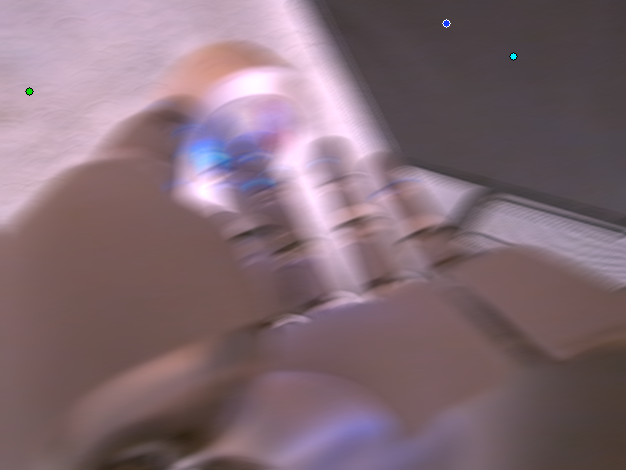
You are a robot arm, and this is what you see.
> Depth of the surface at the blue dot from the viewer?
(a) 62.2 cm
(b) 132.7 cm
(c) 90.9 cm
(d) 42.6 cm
(a)
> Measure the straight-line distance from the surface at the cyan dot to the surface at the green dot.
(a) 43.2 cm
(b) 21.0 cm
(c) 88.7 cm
(c)
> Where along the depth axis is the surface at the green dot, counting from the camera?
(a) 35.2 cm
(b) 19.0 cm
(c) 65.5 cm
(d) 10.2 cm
(c)
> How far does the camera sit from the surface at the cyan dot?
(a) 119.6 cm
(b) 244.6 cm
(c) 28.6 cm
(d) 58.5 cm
(d)
